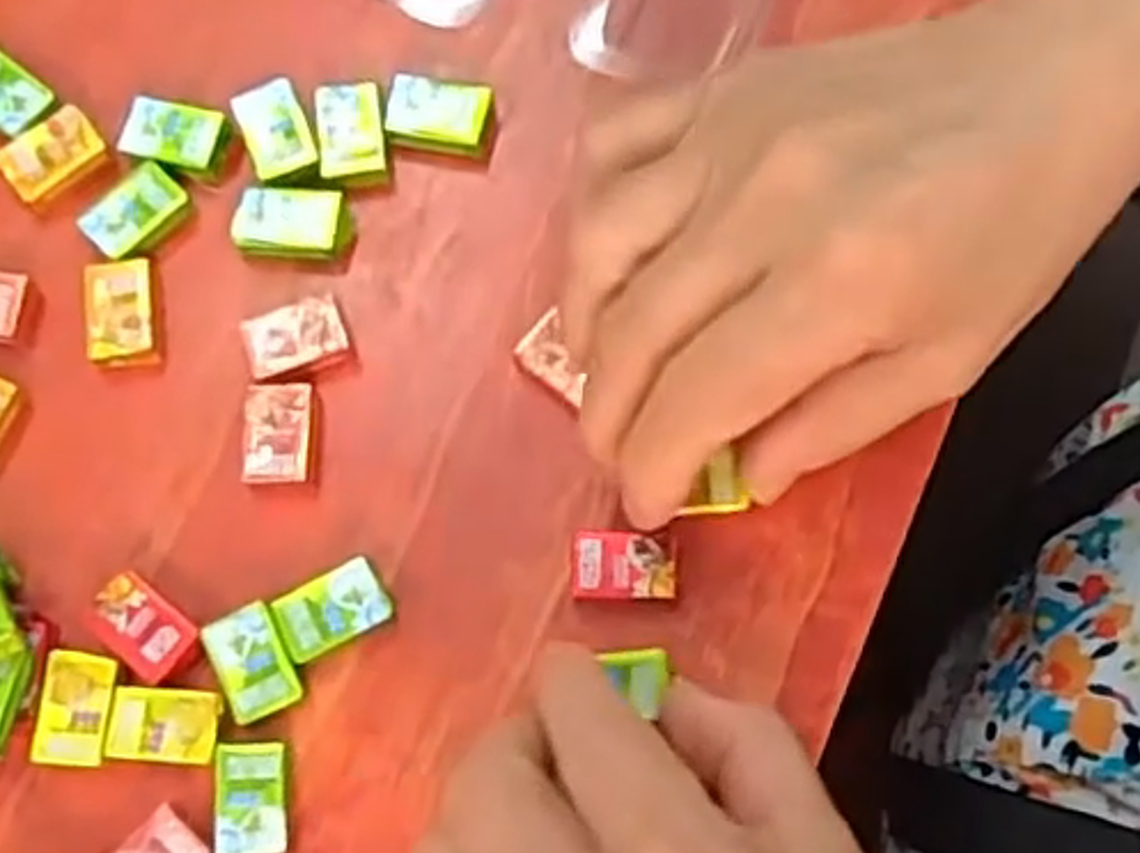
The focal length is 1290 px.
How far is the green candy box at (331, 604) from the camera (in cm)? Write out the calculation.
Edges: (283, 640), (386, 587)
Actual size ≈ 2.8 cm
Size in pixels = √((386 - 283)² + (640 - 587)²) = 116 px
Depth = focal length × actual size / size in pixels = 1290 × 2.8 / 116 = 31.1 cm
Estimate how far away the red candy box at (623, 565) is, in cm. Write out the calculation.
Edges: (570, 565), (677, 565)
Actual size ≈ 2.5 cm
Size in pixels = 677 - 570 = 107 px
Depth = focal length × actual size / size in pixels = 1290 × 2.5 / 107 = 30.1 cm
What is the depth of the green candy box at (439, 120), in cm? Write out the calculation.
Edges: (384, 106), (493, 121)
Actual size ≈ 2.8 cm
Size in pixels = √((493 - 384)² + (121 - 106)²) = 110 px
Depth = focal length × actual size / size in pixels = 1290 × 2.8 / 110 = 32.8 cm
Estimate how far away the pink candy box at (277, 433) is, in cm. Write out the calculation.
Edges: (277, 383), (277, 484)
Actual size ≈ 2.5 cm
Size in pixels = 484 - 383 = 101 px
Depth = focal length × actual size / size in pixels = 1290 × 2.5 / 101 = 31.9 cm
